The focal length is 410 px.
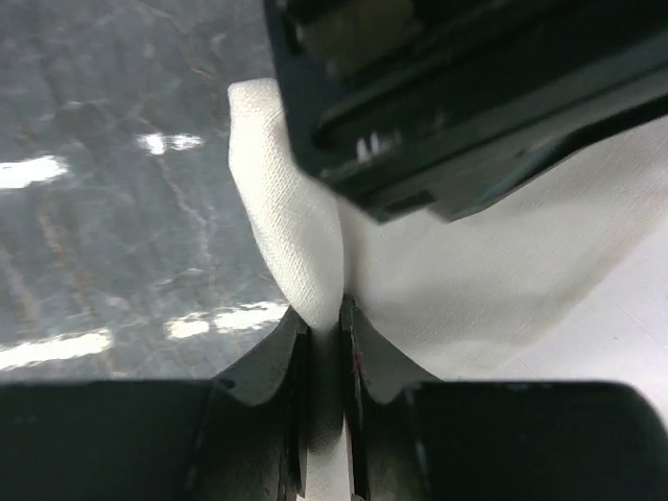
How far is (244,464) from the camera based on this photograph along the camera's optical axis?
0.050 metres

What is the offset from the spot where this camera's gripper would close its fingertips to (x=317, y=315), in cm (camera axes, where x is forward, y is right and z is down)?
(-2.6, -0.2, -0.2)

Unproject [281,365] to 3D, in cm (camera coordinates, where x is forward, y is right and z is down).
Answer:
(8.7, -1.1, 2.4)

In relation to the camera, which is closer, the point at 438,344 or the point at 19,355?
the point at 438,344

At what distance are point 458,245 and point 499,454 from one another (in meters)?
0.120

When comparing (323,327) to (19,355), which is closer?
(323,327)

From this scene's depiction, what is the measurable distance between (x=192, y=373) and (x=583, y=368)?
151 mm

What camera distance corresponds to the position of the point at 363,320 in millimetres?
119

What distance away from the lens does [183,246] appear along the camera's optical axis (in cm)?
15.9

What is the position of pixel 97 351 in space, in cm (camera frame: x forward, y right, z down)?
(17.0, -9.9, 4.2)

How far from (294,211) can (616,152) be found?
0.361 feet

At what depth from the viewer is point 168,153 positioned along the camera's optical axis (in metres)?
0.153

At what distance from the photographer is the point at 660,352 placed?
0.476 feet

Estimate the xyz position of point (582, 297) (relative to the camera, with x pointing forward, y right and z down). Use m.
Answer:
(0.145, 0.090, 0.017)

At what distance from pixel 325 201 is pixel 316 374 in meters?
0.051

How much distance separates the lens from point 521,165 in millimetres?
84

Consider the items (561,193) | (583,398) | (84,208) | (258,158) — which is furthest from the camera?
(84,208)

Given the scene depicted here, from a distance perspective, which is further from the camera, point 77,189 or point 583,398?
point 77,189

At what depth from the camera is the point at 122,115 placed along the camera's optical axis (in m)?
0.153

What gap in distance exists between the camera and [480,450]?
3.1 centimetres

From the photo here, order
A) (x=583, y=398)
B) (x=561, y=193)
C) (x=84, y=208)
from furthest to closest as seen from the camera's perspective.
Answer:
(x=84, y=208) > (x=561, y=193) > (x=583, y=398)

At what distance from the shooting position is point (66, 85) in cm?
15.3

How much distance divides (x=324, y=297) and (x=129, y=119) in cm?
10.2

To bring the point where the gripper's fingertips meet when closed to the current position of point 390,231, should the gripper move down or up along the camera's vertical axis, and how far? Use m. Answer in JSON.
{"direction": "up", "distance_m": 0.028}

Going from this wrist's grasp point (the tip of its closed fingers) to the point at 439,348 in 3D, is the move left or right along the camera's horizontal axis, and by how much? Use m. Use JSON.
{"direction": "right", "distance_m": 0.042}

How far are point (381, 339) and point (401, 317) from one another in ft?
0.157

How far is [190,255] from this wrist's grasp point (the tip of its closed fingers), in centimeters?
5.8
